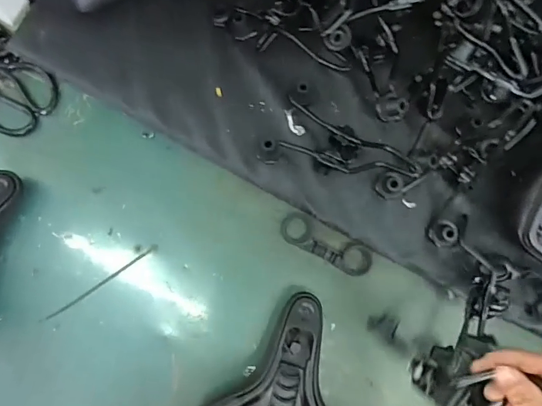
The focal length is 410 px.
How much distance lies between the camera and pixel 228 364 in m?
0.524

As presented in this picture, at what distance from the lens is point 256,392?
46.3 centimetres

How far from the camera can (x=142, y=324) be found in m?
0.523

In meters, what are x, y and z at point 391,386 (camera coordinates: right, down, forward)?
(0.157, 0.242, 0.548)

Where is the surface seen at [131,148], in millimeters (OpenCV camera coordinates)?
(-190, -75, 546)

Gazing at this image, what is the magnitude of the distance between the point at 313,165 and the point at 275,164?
0.167ft

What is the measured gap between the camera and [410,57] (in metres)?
0.597

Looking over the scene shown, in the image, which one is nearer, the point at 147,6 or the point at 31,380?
the point at 31,380

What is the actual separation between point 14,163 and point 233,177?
0.300 meters

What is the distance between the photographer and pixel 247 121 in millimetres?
548

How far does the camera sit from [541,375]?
323 mm

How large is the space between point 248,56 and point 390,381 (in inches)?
18.59

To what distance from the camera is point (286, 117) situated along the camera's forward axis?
551 millimetres

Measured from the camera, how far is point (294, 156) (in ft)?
1.777

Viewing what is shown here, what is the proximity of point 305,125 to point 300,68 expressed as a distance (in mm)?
78

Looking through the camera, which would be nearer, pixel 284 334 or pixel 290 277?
pixel 284 334

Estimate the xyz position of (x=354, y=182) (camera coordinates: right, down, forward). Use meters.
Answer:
(0.109, -0.027, 0.545)

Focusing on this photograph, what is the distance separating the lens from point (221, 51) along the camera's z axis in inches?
21.70

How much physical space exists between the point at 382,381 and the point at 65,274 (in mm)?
441

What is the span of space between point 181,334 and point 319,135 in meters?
0.318

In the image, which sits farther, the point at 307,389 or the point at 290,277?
the point at 290,277
